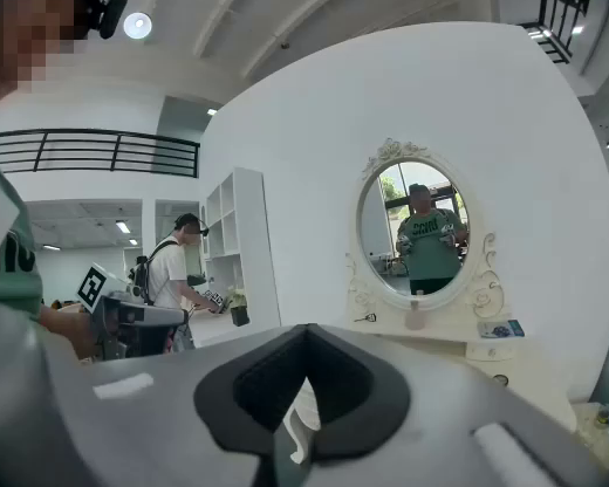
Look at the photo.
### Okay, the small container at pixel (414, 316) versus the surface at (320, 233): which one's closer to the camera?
The small container at pixel (414, 316)

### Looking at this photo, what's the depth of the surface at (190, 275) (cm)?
Approximately 211.8 cm

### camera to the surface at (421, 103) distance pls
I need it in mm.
Approximately 537 mm

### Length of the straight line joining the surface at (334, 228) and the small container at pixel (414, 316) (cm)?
Approximately 56.9 cm

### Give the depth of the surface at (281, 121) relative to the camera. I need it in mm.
Approximately 1218 mm

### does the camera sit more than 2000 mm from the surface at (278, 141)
No

